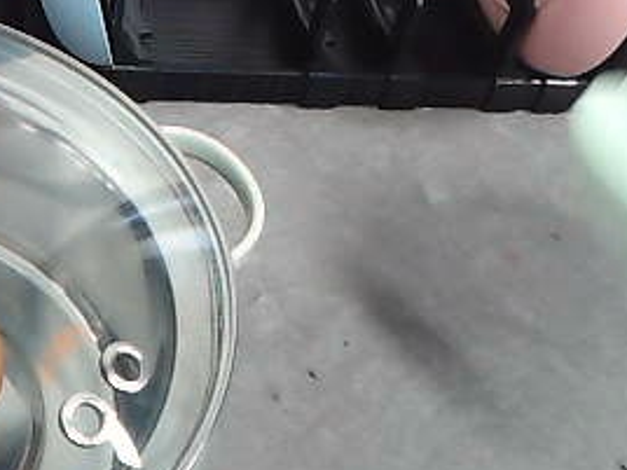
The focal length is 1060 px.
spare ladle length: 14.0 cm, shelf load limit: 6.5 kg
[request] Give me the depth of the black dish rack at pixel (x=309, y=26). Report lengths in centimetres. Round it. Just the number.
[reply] 64
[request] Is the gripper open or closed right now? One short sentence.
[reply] I can't tell, since the gripper's jaws aren't clearly visible in this view.
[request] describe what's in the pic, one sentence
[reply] A clear lid with a metal rim sits over a pot with a pale loop handle on a grey surface, with a black rack holding blue and pink items behind it and a blurry mint-green object at the right edge.
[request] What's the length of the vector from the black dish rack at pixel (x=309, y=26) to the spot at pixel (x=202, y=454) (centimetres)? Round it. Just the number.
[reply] 37
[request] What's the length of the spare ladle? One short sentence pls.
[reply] The spare ladle is 14.0 cm long.
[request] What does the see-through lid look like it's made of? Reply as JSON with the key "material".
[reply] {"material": "glass"}
